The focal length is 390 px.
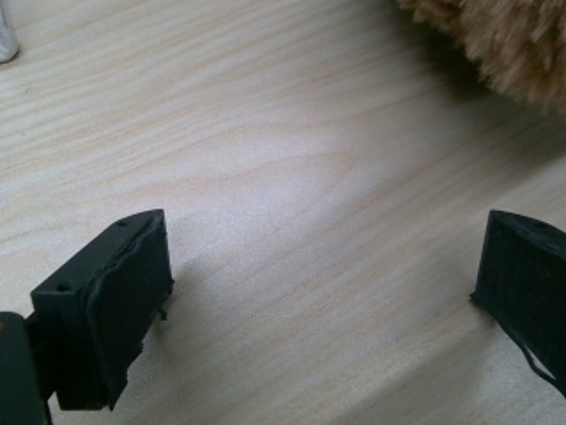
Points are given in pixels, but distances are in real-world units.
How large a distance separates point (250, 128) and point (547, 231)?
0.089 meters

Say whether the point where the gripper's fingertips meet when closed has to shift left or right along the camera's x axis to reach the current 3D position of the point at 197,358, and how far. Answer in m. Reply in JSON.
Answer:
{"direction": "left", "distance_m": 0.033}

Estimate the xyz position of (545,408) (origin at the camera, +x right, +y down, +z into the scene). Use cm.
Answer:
(6.2, 4.6, 8.8)

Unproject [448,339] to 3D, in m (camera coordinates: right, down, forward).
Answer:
(0.042, 0.032, 0.096)

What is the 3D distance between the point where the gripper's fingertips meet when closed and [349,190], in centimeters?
1.7

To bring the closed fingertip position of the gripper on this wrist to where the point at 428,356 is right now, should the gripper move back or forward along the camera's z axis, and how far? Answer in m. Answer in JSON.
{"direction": "back", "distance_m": 0.019}

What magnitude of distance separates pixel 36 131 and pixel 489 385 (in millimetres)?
155

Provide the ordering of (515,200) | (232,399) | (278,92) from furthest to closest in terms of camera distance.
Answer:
(278,92) → (515,200) → (232,399)

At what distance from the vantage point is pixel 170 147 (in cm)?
12.6

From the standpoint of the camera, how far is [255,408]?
90mm

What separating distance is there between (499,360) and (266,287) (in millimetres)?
61

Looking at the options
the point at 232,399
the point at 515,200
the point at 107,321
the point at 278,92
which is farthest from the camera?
the point at 278,92

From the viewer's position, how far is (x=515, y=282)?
0.077m

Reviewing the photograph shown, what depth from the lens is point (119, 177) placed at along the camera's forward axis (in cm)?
12.1

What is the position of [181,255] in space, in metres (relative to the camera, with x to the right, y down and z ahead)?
(-0.028, 0.012, 0.108)

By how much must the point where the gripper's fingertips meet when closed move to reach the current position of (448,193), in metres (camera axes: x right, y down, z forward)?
(0.039, -0.013, 0.003)

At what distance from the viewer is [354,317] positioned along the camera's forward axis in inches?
3.91

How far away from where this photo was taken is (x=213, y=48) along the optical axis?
148mm

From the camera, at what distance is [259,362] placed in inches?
3.73

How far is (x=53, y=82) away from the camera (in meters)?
0.141

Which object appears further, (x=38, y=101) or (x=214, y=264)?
(x=38, y=101)

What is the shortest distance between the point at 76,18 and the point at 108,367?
0.152m

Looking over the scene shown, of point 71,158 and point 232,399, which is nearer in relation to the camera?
point 232,399

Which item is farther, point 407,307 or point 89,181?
point 89,181

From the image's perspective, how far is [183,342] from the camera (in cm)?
9.7

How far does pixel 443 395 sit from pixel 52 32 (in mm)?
185

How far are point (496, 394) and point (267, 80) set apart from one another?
118 millimetres
